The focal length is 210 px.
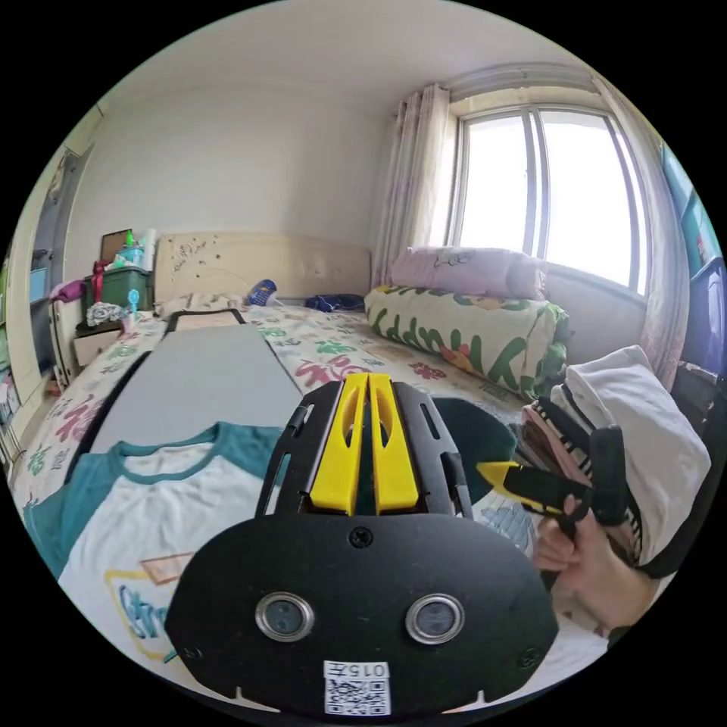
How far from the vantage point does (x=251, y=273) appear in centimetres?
187.7

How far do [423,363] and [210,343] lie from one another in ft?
3.450

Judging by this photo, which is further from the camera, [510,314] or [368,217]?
[368,217]

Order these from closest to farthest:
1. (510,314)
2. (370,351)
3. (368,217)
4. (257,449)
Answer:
(257,449)
(510,314)
(370,351)
(368,217)

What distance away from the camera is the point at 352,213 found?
7.192ft

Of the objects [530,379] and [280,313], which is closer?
[530,379]

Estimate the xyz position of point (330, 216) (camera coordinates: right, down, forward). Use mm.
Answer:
(-443, -1814, 2093)

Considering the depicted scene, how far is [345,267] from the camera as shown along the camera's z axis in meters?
2.410

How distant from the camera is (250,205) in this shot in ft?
5.298

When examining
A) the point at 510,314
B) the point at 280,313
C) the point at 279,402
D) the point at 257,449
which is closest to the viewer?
the point at 257,449

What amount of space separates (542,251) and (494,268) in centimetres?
109.3

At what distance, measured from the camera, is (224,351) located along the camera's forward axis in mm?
801

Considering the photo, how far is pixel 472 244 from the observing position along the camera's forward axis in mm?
1771

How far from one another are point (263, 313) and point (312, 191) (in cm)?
162.5

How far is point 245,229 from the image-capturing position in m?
1.695

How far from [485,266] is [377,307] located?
0.741 meters

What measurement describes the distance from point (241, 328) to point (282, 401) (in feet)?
2.909

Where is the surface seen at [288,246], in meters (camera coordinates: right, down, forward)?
(-0.866, -1.363, 1.997)

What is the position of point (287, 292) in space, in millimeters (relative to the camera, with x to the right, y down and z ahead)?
(-884, -861, 2138)

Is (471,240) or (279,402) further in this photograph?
(471,240)

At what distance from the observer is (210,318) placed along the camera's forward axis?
50.78 inches

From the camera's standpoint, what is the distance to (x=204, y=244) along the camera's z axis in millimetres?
1523

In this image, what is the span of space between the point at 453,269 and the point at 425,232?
1042 millimetres
